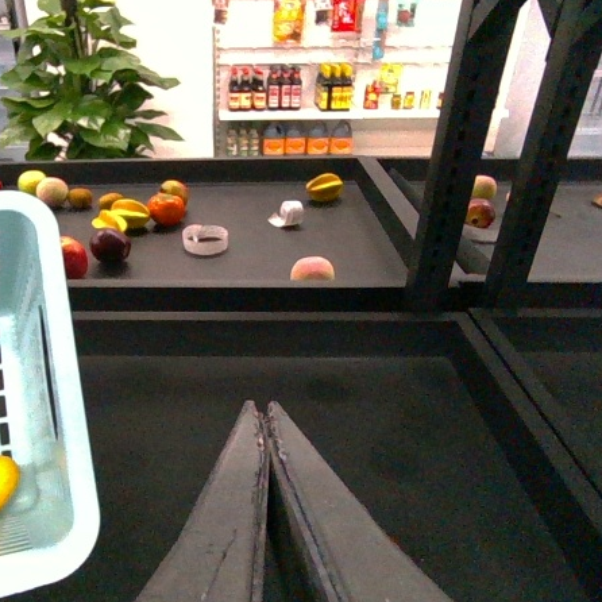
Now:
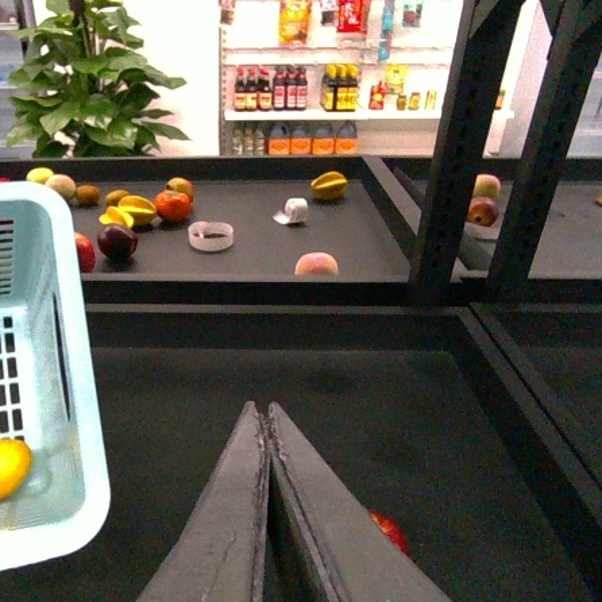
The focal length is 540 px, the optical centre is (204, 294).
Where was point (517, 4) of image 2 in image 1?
[516, 5]
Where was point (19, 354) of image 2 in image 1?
[6, 366]
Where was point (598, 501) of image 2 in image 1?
out of view
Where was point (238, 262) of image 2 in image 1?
[233, 267]
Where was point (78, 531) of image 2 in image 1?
[66, 558]
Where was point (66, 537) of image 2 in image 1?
[54, 565]
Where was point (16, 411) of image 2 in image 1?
[3, 424]
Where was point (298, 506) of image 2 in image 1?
on the gripper
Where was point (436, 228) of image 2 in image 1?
[434, 233]
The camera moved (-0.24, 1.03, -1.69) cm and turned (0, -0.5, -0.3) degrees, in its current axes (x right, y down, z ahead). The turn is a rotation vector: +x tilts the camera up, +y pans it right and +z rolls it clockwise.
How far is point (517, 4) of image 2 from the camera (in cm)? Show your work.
Same point in image 1: (516, 5)
Lens distortion: small
Without the rotation = (516, 5) rotated by (0, 0.5, 0.3) degrees = (524, 5)
Disparity in x = 524 − 517 = 7 px, too small to triangulate
Depth ≈ 60.2 cm
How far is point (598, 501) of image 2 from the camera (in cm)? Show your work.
Same point in image 1: out of view, so can't triangulate
Depth ≈ 52.4 cm
